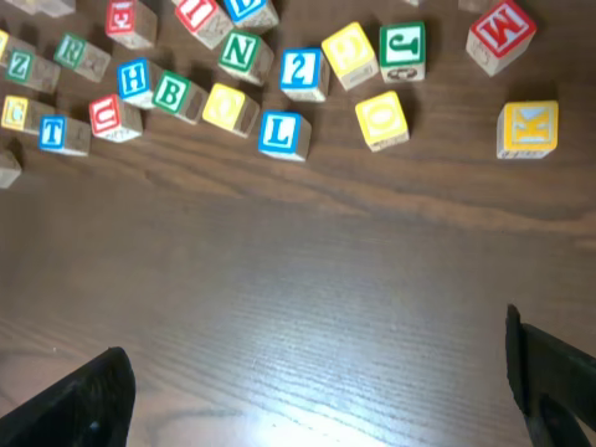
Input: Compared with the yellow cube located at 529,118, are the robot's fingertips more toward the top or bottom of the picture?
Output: bottom
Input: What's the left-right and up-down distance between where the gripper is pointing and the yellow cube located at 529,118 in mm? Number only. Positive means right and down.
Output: (137, -26)
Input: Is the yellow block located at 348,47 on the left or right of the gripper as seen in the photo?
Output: right
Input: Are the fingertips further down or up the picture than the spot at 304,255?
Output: down
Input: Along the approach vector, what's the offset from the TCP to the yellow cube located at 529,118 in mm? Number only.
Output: 182
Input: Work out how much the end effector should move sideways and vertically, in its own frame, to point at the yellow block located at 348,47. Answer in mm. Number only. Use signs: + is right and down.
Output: (28, -65)
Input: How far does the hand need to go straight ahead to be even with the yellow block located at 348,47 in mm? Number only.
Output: 238
